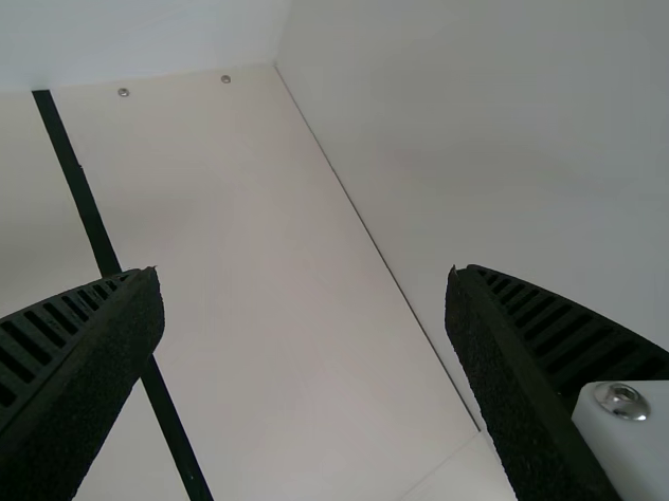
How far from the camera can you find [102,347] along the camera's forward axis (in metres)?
0.084

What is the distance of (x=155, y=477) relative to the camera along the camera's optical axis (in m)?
0.379

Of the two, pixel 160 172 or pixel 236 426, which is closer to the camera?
pixel 236 426

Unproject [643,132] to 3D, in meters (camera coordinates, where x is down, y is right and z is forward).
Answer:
(-0.079, 0.208, 0.277)

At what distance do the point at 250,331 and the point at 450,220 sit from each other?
0.826 feet

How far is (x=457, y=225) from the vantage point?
443 mm

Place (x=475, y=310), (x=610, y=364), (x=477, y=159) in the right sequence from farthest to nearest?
1. (x=477, y=159)
2. (x=475, y=310)
3. (x=610, y=364)

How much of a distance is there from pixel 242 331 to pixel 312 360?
0.086 meters

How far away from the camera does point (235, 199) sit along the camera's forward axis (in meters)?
0.527

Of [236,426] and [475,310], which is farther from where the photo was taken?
[236,426]

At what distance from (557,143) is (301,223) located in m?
0.314

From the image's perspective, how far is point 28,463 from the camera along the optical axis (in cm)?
6.1

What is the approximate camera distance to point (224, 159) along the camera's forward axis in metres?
0.546

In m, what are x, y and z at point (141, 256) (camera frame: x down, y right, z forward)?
(0.006, -0.214, 0.458)

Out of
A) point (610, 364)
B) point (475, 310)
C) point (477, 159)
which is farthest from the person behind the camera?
point (477, 159)

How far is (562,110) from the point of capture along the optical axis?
1.031ft

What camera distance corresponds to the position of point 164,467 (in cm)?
38.5

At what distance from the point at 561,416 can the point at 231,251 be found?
461 mm

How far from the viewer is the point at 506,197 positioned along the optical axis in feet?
1.251

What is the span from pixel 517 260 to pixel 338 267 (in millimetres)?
221

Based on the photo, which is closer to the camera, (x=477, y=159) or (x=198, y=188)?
(x=477, y=159)

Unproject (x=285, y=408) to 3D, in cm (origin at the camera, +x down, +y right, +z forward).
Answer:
(16.9, -5.3, 44.3)

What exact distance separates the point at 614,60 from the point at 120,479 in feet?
1.691
